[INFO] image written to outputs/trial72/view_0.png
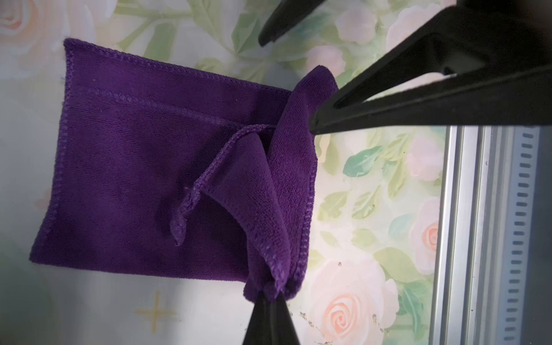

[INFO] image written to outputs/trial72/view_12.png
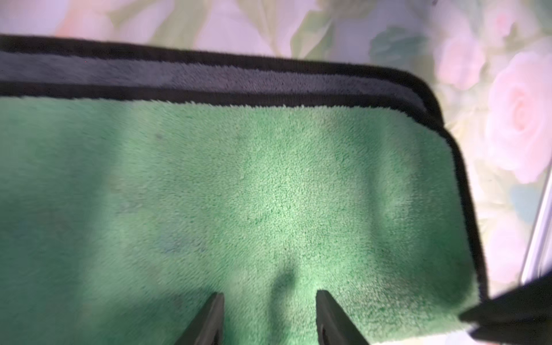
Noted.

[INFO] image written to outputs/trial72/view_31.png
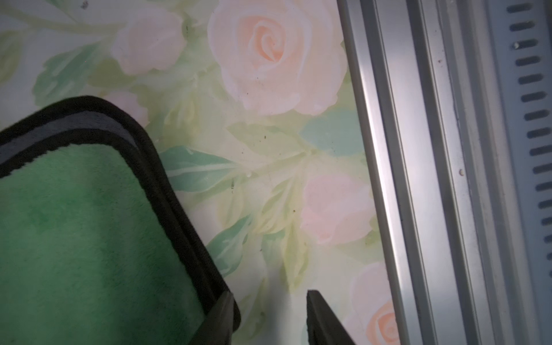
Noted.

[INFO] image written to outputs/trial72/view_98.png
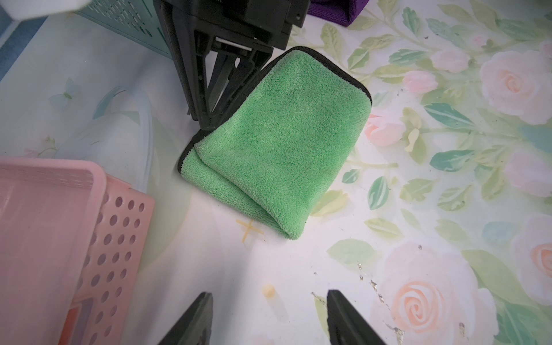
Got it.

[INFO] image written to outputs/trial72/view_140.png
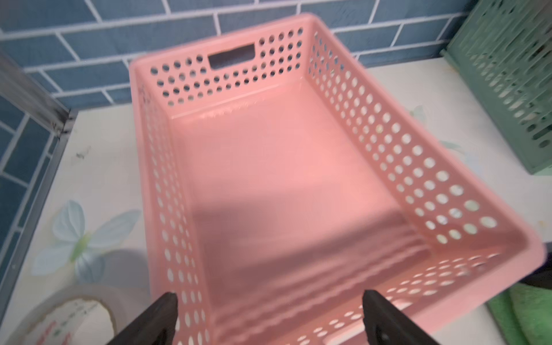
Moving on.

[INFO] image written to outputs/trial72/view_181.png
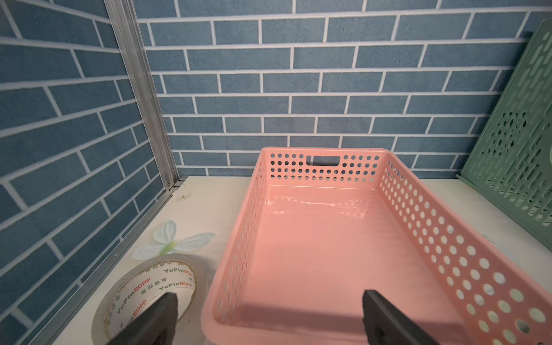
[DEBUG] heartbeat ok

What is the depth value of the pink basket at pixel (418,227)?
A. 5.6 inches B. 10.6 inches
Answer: B. 10.6 inches
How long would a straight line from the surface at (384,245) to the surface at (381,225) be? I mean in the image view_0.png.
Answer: 0.8 inches
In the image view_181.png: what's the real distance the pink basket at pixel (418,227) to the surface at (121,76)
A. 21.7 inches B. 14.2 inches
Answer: A. 21.7 inches
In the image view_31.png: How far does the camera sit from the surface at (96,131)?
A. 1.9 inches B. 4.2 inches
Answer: B. 4.2 inches
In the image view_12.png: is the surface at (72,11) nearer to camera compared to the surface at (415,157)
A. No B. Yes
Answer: B. Yes
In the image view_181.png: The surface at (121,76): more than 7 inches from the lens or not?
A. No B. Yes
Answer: B. Yes
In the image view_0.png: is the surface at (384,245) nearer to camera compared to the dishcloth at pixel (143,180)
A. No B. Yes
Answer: A. No
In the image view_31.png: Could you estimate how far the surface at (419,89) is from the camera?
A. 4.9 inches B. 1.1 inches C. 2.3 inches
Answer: A. 4.9 inches
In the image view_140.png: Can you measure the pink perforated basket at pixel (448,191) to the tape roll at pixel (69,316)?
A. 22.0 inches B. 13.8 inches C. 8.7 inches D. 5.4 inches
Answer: B. 13.8 inches
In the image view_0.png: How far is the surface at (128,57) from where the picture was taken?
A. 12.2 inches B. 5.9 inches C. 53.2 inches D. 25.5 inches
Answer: B. 5.9 inches
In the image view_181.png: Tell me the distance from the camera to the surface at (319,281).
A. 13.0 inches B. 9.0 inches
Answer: B. 9.0 inches
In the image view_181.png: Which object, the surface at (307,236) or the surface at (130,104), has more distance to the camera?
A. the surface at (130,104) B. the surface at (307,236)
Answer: A. the surface at (130,104)
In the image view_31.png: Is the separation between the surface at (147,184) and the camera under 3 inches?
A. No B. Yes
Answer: A. No
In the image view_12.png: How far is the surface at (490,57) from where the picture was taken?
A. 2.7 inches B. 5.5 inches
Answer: B. 5.5 inches
